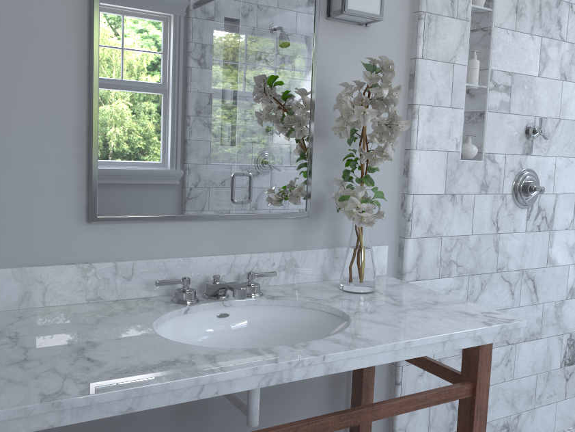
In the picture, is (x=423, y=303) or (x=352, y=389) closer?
(x=423, y=303)

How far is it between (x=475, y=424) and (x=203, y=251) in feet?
3.03

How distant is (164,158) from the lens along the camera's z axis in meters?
1.73

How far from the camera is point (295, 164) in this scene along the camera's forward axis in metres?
1.94

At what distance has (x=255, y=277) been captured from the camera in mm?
1929

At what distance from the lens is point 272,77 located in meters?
1.87

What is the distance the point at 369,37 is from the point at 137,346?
1299mm

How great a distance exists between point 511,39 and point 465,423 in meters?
4.27

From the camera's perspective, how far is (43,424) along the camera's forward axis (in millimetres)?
1058

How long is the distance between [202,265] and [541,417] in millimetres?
3303

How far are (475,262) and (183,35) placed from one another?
3426 millimetres

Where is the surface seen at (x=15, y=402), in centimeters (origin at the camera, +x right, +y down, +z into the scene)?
(-46, 32, 105)

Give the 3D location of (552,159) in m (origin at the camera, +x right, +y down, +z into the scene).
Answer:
(2.08, -0.44, 4.68)

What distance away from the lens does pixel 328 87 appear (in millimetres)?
2003

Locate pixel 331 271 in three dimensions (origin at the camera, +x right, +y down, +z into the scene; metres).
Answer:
(0.15, 0.19, 2.07)

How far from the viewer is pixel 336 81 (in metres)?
2.01

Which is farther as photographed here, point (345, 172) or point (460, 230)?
point (460, 230)

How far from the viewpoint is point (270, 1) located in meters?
1.83

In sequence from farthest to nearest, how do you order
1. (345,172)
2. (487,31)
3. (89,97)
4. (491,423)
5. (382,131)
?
(487,31) > (491,423) > (345,172) > (382,131) > (89,97)

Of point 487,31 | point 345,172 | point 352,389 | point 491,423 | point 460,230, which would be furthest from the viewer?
point 487,31

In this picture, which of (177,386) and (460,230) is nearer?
(177,386)

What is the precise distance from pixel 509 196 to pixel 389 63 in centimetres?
336

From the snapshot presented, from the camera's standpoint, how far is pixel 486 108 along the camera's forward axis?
16.4 feet
